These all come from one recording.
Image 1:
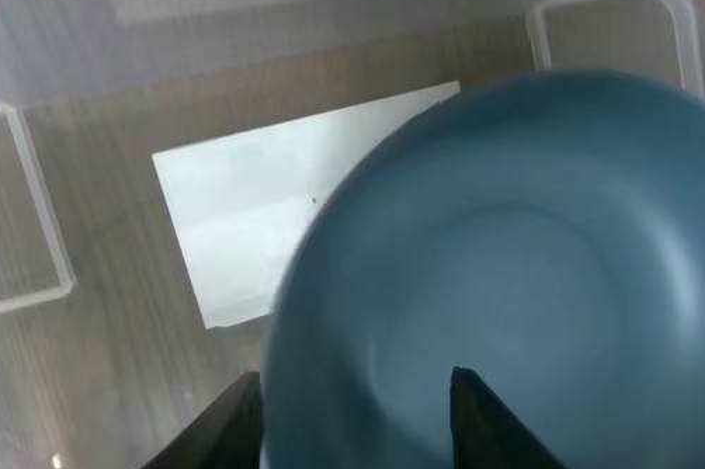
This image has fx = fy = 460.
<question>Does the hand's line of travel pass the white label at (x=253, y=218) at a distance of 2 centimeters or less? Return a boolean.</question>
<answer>False</answer>
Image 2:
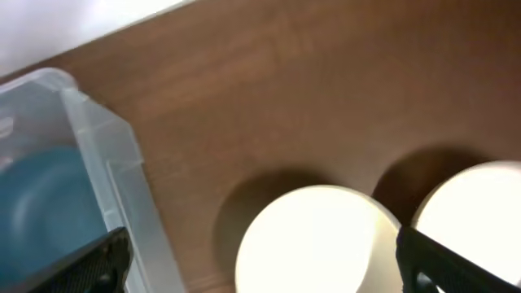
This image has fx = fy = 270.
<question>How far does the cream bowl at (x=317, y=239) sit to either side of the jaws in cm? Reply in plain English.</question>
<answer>Measured sideways from the fingers, the position of the cream bowl at (x=317, y=239) is 7.5 centimeters right.</answer>
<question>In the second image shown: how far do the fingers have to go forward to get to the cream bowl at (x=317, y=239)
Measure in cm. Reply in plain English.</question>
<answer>The approach depth from the fingertips to the cream bowl at (x=317, y=239) is about 19.0 centimeters.</answer>
